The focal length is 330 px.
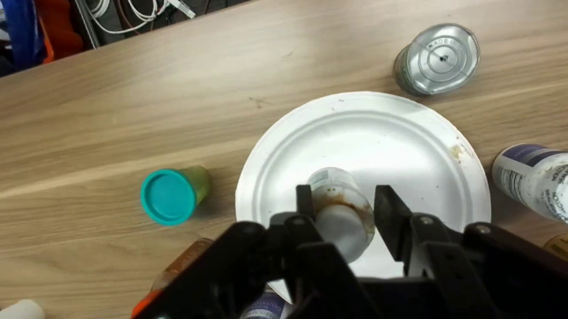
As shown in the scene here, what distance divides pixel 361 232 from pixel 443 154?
0.469ft

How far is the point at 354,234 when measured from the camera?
16.3 cm

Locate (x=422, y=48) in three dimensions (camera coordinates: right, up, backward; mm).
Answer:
(90, 74, -213)

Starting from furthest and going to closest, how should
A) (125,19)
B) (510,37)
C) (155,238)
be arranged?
1. (125,19)
2. (155,238)
3. (510,37)

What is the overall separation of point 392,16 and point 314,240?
0.759 ft

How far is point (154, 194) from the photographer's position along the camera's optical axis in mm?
289

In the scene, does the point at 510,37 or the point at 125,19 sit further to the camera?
the point at 125,19

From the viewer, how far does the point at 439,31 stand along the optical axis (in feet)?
0.692

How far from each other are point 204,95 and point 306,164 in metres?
0.119

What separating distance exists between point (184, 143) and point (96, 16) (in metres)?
1.515

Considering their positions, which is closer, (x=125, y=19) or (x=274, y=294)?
(x=274, y=294)

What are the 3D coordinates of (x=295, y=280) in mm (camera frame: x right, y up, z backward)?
(3, -39, -108)

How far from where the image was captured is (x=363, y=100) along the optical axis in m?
0.266

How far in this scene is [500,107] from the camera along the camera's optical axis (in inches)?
10.54

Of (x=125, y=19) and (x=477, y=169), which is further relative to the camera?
(x=125, y=19)

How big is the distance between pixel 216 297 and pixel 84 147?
332mm

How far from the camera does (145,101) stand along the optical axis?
0.328m

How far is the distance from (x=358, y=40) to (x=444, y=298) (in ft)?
0.801

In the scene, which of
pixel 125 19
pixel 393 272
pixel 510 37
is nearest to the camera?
pixel 510 37

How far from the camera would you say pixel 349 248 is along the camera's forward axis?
16.4 cm

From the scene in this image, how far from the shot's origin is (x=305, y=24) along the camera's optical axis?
286 mm

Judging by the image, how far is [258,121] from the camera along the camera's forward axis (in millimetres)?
309

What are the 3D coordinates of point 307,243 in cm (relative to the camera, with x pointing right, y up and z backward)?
(0.7, -2.8, -10.9)
